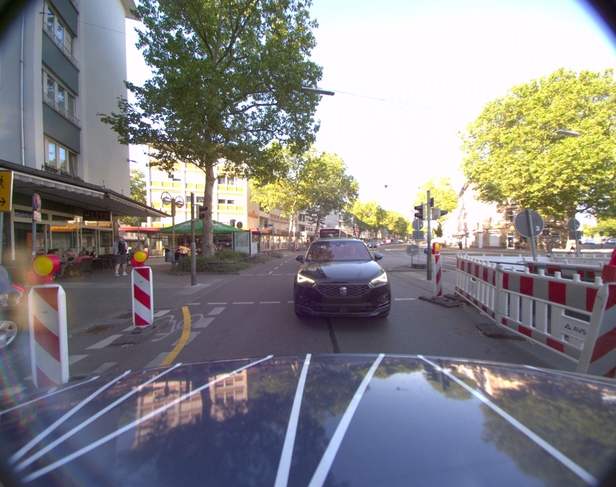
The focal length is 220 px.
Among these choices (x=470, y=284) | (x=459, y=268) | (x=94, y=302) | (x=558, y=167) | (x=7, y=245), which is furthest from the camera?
(x=558, y=167)

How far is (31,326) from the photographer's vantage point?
200 centimetres

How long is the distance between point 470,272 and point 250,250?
1445 cm

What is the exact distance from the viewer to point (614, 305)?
5.43 feet

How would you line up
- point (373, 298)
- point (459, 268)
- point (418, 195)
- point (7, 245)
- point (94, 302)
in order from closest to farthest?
point (373, 298) → point (459, 268) → point (94, 302) → point (7, 245) → point (418, 195)

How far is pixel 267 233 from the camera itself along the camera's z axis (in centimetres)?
3566

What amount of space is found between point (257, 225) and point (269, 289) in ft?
96.8

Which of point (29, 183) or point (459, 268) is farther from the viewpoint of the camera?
point (29, 183)

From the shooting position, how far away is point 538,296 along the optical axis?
9.08ft

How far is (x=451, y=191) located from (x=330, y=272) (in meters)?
58.7

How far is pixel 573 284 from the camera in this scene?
3.35m

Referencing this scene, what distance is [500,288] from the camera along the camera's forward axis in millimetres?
3340

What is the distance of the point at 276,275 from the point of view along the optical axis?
11.0m

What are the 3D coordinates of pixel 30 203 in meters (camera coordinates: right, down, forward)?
(-6.84, -1.05, 5.30)

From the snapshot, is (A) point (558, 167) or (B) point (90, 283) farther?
(A) point (558, 167)

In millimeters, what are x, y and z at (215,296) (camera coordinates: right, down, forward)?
(-2973, 1617, 6886)

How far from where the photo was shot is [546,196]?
25652 millimetres

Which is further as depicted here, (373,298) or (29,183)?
(29,183)

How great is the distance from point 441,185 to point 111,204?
61689 mm

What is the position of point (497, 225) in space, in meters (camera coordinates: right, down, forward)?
(35.04, -3.74, 40.33)

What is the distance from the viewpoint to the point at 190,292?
24.2 ft

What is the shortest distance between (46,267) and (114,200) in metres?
3.44

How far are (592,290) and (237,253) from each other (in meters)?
14.7
